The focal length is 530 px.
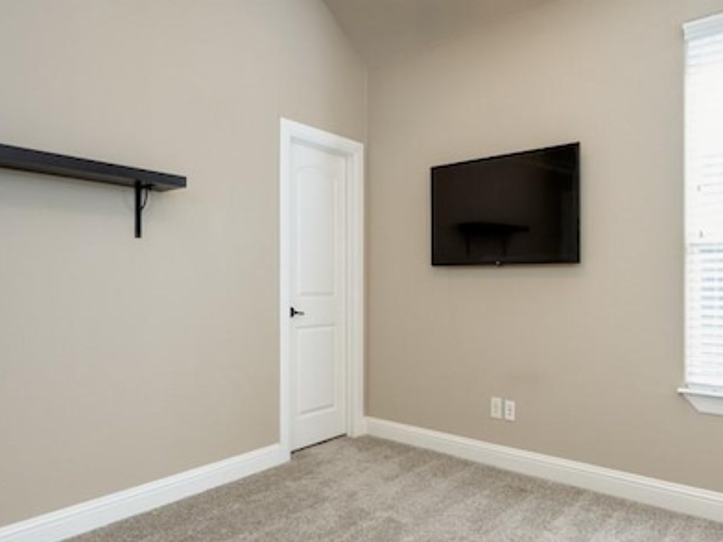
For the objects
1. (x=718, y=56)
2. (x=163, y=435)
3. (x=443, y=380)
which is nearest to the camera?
(x=718, y=56)

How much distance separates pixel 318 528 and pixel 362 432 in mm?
1444

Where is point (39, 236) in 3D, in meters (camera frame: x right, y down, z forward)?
(-1.37, -0.14, 2.58)

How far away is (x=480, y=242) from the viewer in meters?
3.24

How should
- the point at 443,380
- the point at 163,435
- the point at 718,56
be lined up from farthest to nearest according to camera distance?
the point at 443,380, the point at 163,435, the point at 718,56

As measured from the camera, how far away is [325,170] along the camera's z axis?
3.90m

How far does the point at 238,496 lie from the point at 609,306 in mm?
2247

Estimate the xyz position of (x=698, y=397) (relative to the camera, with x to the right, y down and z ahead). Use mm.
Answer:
(1652, 621, 2328)

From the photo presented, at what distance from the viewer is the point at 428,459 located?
3.31 metres

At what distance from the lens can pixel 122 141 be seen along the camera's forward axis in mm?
2845

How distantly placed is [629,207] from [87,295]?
2.71 meters

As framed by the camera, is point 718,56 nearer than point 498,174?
Yes

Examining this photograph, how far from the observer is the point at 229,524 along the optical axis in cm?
259

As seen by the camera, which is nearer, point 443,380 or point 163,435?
point 163,435

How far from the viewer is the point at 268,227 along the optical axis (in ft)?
11.3

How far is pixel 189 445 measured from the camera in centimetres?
302

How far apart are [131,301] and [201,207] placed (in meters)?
0.64

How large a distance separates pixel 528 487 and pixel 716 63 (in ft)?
7.86

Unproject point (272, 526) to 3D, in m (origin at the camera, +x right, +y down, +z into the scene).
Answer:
(-0.40, 1.21, 2.53)

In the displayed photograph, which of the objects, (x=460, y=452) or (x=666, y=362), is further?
(x=460, y=452)

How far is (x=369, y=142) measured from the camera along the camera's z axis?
4.02 metres

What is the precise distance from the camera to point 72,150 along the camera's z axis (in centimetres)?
268

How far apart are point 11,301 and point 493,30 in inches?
114
